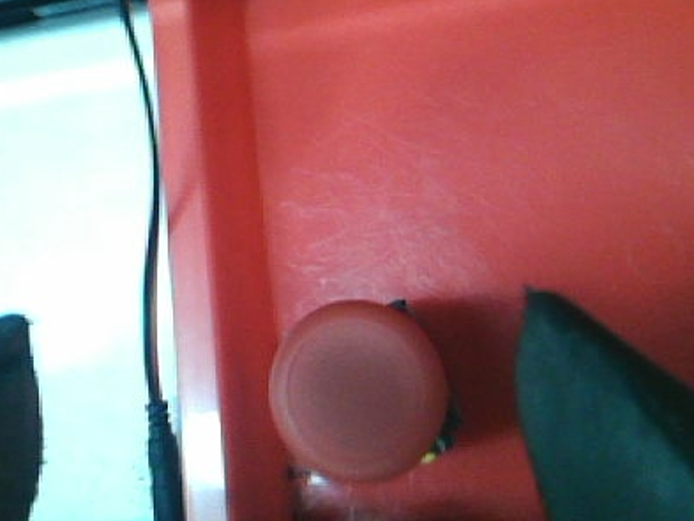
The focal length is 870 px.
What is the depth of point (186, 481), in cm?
23.5
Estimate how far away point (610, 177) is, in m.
0.26
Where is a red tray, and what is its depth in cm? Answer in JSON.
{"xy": [557, 101], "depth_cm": 26.4}
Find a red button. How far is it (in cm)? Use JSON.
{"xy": [355, 387], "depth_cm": 18.7}
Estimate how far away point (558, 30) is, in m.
0.27
